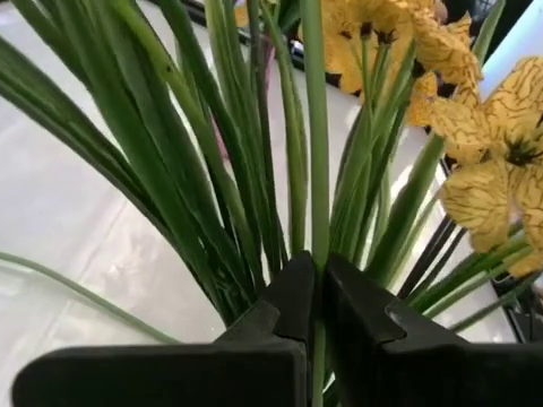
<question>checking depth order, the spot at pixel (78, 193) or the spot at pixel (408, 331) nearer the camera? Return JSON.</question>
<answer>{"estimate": "spot at pixel (408, 331)"}</answer>
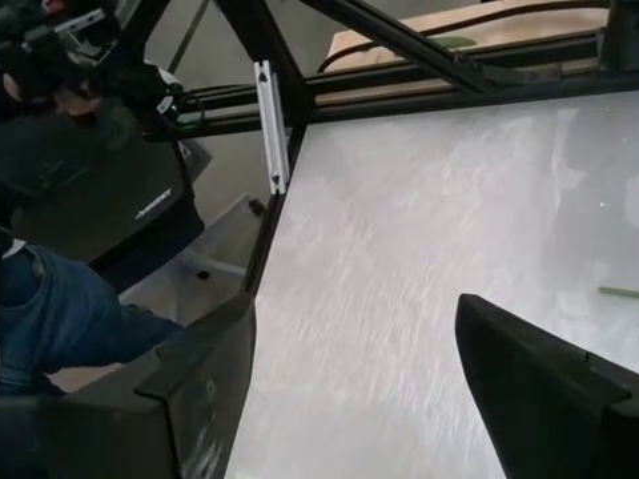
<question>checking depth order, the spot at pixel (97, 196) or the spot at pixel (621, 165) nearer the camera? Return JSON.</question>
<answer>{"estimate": "spot at pixel (621, 165)"}</answer>
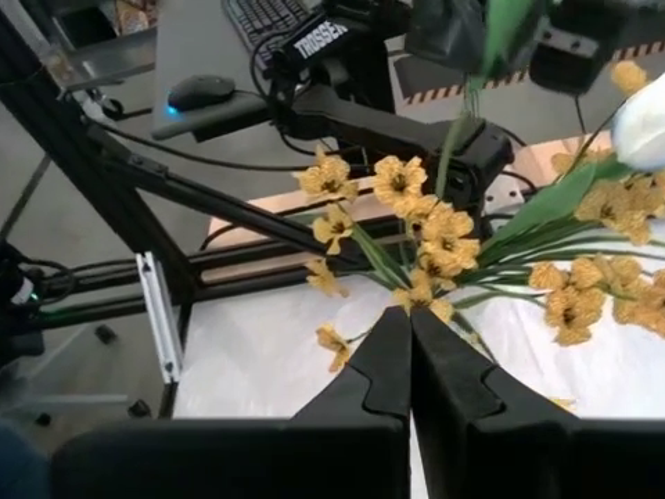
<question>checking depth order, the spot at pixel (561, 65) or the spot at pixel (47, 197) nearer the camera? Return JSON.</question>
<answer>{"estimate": "spot at pixel (561, 65)"}</answer>
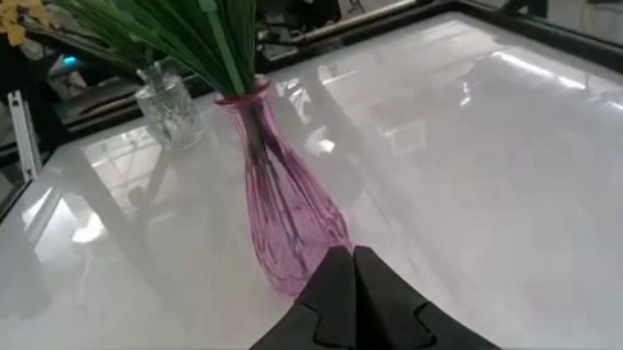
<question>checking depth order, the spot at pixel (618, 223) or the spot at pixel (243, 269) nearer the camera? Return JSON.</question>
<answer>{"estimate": "spot at pixel (618, 223)"}</answer>
